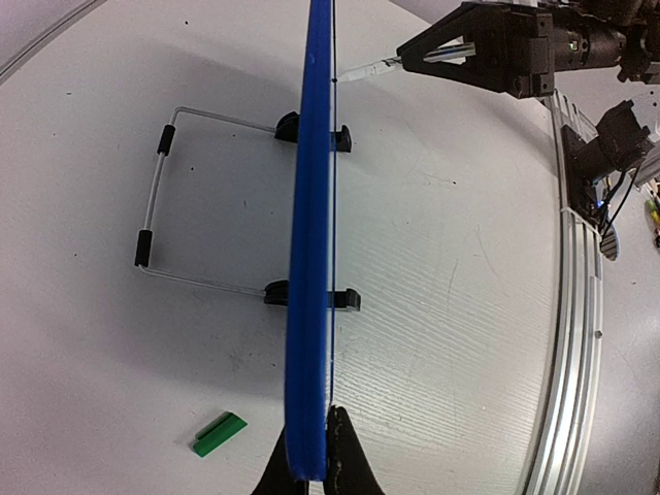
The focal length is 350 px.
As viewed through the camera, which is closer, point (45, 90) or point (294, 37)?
point (45, 90)

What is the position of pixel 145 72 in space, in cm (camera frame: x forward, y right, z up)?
(31.1, -18.6, 17.9)

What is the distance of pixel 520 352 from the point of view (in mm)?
319

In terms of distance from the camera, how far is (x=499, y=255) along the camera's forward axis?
357 mm

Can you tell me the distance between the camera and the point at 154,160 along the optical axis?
280 millimetres

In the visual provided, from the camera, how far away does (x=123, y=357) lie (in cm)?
21.7

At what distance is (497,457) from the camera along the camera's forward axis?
0.267 meters

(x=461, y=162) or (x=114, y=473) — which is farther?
(x=461, y=162)

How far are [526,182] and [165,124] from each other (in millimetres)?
452

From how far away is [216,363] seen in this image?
0.777 feet

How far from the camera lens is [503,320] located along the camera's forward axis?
32.7 centimetres

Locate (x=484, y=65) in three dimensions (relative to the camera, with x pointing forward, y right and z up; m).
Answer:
(0.217, 0.120, 0.129)

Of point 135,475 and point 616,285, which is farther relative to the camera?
point 616,285

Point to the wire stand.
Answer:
[144, 248]

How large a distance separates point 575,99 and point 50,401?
35.72 inches

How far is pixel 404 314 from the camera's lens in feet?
0.970

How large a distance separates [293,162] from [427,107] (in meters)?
0.210

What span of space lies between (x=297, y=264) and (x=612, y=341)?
1.744ft
